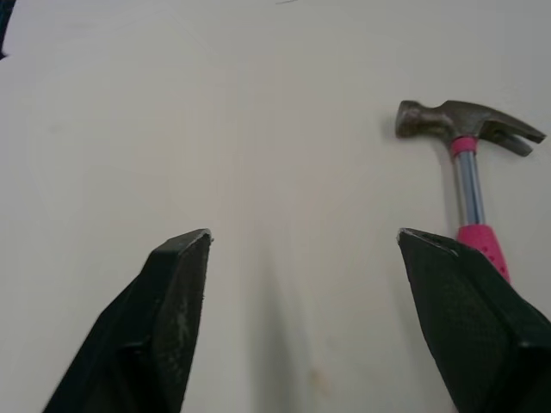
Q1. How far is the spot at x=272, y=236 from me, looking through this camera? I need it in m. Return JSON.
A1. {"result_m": 0.183}

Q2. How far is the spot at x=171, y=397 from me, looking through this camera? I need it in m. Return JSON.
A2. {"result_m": 0.067}

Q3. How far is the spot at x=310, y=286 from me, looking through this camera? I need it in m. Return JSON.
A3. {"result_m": 0.168}

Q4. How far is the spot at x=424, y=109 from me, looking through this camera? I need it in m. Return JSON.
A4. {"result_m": 0.189}

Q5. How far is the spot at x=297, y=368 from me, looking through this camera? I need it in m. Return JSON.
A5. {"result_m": 0.151}

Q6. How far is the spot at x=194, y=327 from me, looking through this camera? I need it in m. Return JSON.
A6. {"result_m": 0.082}

